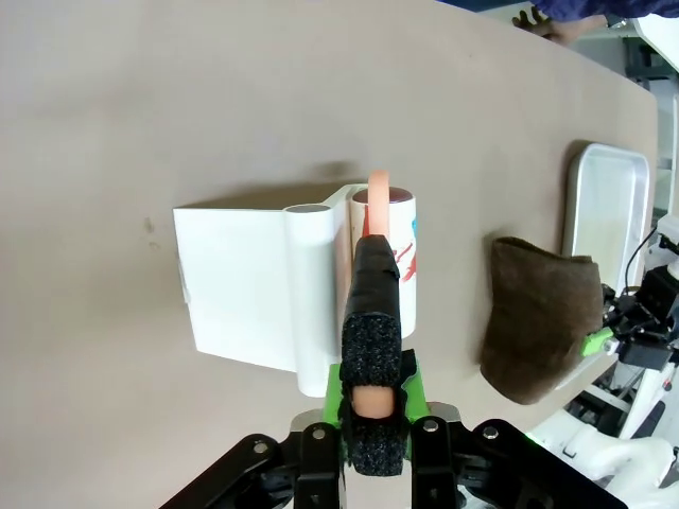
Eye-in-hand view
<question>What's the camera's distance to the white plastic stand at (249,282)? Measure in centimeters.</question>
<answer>22.2 centimeters or so.</answer>
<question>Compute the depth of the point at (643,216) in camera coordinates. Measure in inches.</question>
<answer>Approximately 21.5 inches.</answer>
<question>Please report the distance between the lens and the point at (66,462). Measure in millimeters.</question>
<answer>The depth is 226 millimeters.</answer>
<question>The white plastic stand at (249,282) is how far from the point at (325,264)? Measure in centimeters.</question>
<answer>approx 5.8 centimeters</answer>
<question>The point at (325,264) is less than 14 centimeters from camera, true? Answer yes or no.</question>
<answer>no</answer>
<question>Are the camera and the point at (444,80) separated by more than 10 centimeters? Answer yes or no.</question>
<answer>yes</answer>
